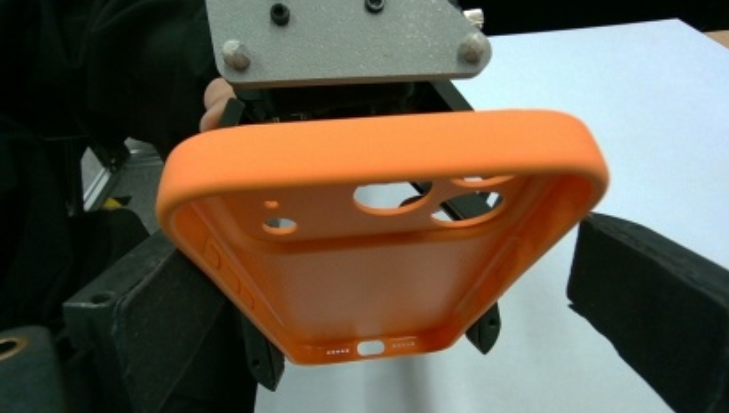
[request] Determine whether the spot at pixel (472,205) is positioned at a distance of less than 0.1 meters from the camera.
[reply] no
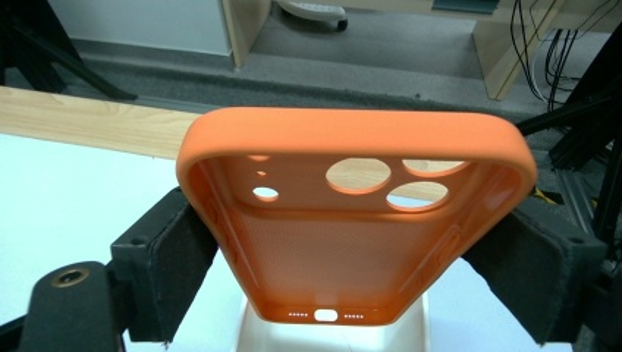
[request] Determine whether the orange phone case at pixel (352,220) is positioned at a distance of less than 0.06 meters from the camera.
[reply] no
